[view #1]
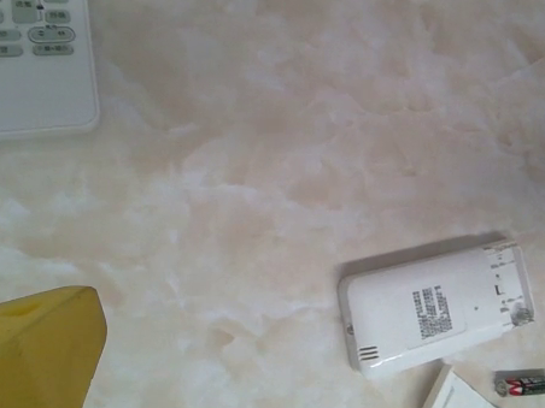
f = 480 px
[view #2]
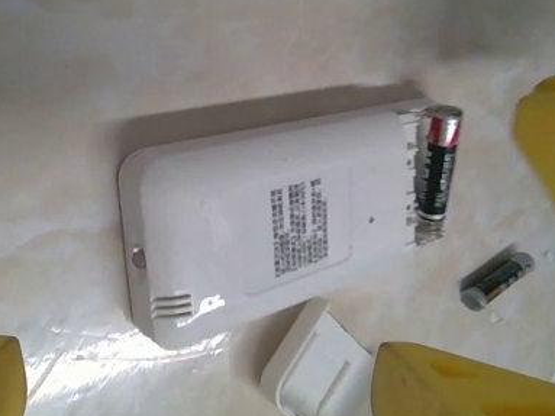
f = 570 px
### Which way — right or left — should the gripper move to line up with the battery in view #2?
right

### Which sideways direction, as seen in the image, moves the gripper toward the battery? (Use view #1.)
right

